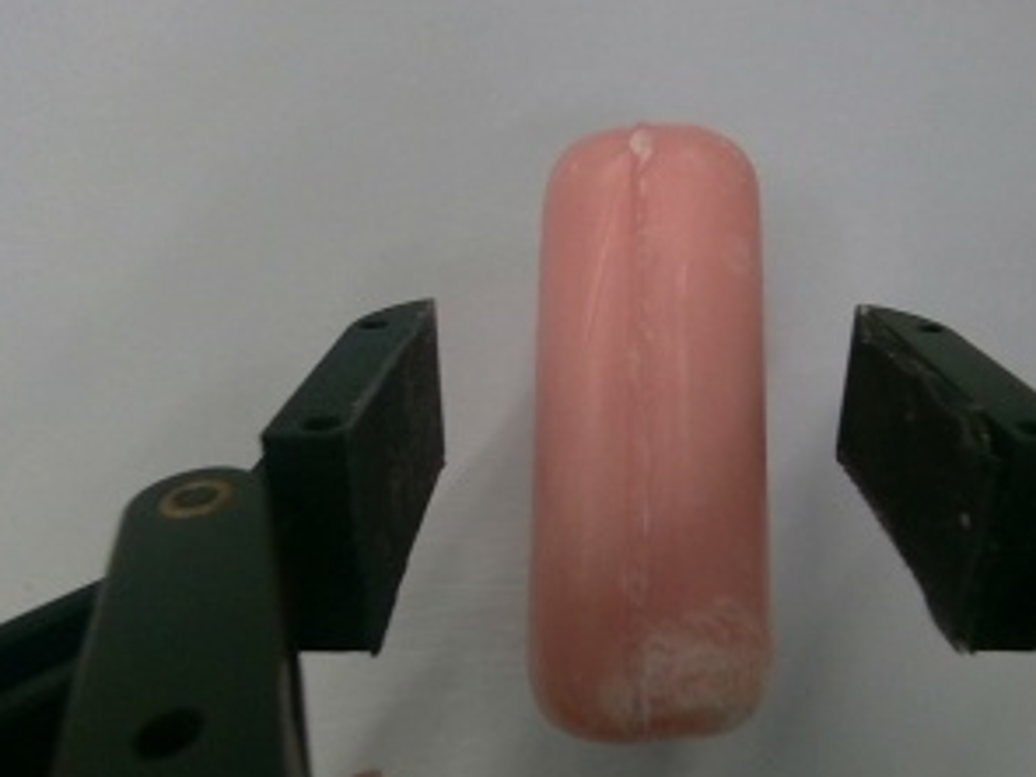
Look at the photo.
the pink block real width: 0.028 m
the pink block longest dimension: 0.076 m
